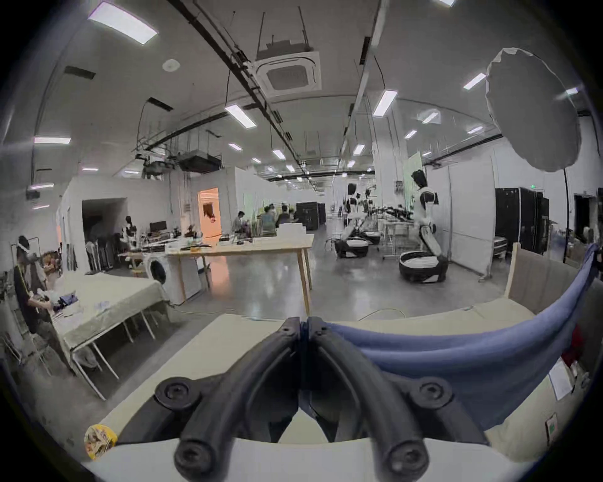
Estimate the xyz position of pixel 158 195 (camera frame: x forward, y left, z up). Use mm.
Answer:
(5516, 5740, 1850)

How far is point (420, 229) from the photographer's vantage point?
209.5 centimetres

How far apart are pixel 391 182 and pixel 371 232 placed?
1.921 m

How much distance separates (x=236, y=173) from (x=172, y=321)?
240.24 inches

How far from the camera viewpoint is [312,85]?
2.272m

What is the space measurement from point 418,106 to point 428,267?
6.545m

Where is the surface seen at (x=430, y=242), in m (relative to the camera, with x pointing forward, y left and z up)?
(2.045, -1.763, -0.006)

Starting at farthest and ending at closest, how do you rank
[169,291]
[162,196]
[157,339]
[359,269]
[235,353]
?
[162,196], [359,269], [169,291], [157,339], [235,353]

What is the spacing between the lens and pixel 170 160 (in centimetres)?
520.2

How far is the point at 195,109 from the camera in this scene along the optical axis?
4.113 m

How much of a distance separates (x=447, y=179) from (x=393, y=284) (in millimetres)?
2209

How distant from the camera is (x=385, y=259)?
3294mm

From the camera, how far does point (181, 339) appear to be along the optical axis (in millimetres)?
1280

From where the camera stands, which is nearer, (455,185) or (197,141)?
(455,185)

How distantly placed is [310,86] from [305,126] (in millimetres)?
5222

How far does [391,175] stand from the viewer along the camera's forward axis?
494.3cm

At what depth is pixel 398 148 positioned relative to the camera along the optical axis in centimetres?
470.0

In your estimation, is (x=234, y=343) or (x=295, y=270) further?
(x=295, y=270)

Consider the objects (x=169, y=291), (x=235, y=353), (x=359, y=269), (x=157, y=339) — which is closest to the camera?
(x=235, y=353)

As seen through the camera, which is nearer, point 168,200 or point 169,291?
point 169,291

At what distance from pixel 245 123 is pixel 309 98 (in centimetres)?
290.7

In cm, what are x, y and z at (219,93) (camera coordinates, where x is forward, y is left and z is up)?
(363.9, 239.8, 431.1)

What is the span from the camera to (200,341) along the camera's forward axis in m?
0.744
